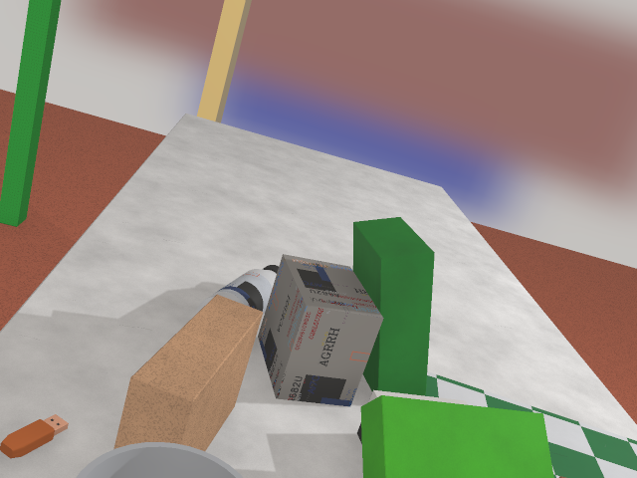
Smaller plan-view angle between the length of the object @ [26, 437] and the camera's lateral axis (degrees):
62
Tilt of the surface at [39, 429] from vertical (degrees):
88
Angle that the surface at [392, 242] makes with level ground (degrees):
18
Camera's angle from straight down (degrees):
71
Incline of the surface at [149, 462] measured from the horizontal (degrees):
90
